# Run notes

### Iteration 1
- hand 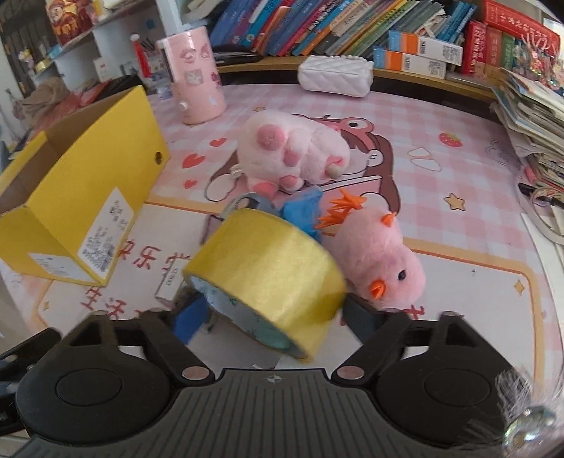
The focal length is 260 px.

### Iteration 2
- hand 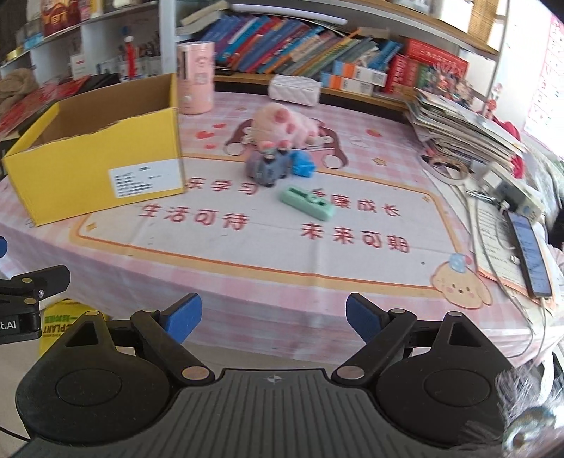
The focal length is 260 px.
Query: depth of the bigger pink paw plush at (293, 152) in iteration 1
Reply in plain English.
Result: Estimated at 21 cm.
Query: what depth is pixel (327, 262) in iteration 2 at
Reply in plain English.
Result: Around 27 cm.
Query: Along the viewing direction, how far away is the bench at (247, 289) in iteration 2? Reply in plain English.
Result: It's about 24 cm away.
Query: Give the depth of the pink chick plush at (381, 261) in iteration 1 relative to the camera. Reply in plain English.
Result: Estimated at 15 cm.
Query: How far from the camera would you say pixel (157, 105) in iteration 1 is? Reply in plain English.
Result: Its depth is about 52 cm.
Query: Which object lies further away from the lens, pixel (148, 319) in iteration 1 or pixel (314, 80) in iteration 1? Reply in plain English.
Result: Pixel (314, 80) in iteration 1 is deeper.
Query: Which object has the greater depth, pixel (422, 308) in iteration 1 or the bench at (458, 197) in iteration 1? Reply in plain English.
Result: the bench at (458, 197) in iteration 1
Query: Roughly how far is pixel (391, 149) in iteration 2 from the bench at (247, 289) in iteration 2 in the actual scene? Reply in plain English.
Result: The distance is about 42 cm.
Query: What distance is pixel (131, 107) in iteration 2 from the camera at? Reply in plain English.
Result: Maybe 38 cm.
